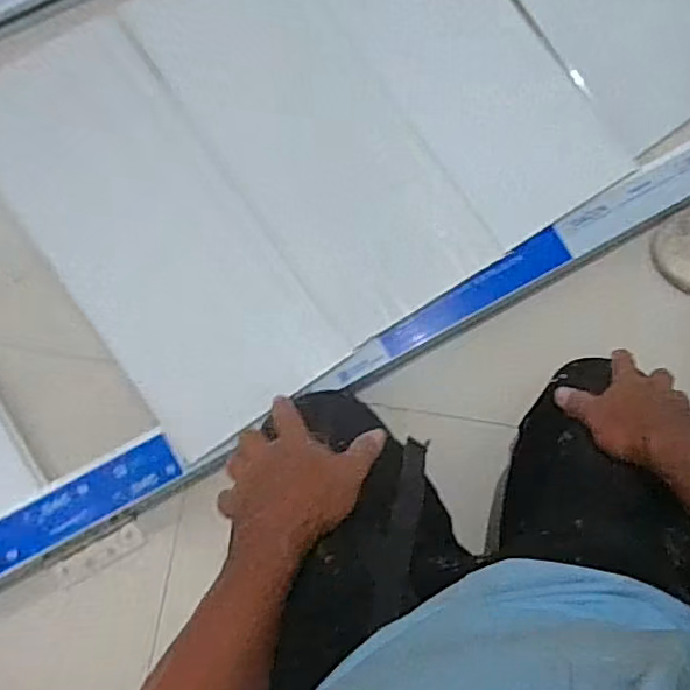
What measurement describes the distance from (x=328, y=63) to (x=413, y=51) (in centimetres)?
10.6

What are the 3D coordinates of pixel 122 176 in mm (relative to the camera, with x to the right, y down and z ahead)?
(-228, -180, 819)

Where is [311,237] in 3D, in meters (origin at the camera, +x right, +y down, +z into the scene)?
(-0.027, -0.117, 0.784)

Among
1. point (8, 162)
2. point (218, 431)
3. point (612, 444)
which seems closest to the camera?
point (612, 444)

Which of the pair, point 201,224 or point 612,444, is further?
point 201,224

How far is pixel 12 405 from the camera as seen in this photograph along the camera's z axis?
81.6 centimetres

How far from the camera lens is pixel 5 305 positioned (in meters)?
0.829

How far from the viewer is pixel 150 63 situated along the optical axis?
33.17 inches

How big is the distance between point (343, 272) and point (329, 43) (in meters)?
0.288

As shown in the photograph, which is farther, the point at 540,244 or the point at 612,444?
the point at 540,244

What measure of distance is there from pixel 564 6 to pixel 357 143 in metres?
0.336

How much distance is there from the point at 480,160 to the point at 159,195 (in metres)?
0.364

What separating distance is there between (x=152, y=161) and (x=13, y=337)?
243 mm

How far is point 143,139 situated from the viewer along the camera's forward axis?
0.821 meters

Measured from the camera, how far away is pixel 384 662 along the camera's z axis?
0.350 m

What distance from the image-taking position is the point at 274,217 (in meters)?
0.792

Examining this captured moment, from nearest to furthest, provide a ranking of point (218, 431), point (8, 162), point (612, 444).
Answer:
1. point (612, 444)
2. point (218, 431)
3. point (8, 162)

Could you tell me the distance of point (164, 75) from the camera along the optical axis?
0.842 m

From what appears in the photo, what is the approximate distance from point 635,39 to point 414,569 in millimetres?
738

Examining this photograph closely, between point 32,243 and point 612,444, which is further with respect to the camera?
point 32,243

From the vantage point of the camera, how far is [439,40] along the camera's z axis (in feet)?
2.816

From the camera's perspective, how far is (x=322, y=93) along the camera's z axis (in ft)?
2.732

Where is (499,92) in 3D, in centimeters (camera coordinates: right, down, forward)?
(19.7, -30.8, 83.2)
